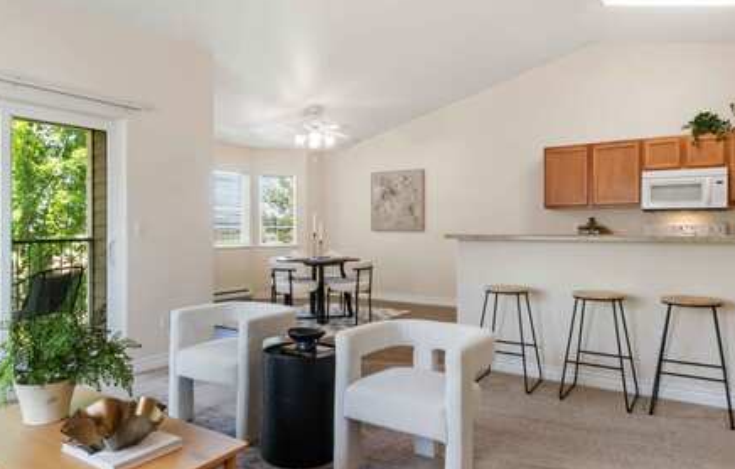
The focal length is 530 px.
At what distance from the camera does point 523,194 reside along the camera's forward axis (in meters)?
6.61

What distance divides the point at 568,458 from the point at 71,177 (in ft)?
12.3

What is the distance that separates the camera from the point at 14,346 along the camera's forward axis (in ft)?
6.31

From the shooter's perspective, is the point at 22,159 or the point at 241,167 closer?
the point at 22,159

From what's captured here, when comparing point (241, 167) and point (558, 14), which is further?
point (241, 167)

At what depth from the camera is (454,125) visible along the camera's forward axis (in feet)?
23.7

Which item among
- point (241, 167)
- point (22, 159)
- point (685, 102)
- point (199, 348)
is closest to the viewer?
point (199, 348)

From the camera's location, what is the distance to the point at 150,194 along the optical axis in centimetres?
418

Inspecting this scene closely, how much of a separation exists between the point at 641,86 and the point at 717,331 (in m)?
3.48

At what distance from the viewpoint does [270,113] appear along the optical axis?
254 inches

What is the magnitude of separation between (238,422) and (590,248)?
275 cm

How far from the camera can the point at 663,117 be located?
5679 mm

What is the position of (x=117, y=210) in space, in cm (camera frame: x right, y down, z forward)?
(-192, -19, 402)

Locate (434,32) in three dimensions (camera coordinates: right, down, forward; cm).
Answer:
(63, -191, 497)

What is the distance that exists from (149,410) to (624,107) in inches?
231

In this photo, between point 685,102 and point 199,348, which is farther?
point 685,102

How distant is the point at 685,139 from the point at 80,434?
19.0 feet

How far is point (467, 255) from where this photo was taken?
4.44 metres

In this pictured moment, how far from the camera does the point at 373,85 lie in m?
6.10

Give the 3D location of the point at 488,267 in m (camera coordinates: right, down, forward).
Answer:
(1.00, 0.27, 4.36)

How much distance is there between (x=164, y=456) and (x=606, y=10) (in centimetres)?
494

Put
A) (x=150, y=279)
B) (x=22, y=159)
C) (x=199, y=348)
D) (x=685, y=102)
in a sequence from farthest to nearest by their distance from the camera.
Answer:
1. (x=685, y=102)
2. (x=150, y=279)
3. (x=22, y=159)
4. (x=199, y=348)

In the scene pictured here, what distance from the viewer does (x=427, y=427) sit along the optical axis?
209cm
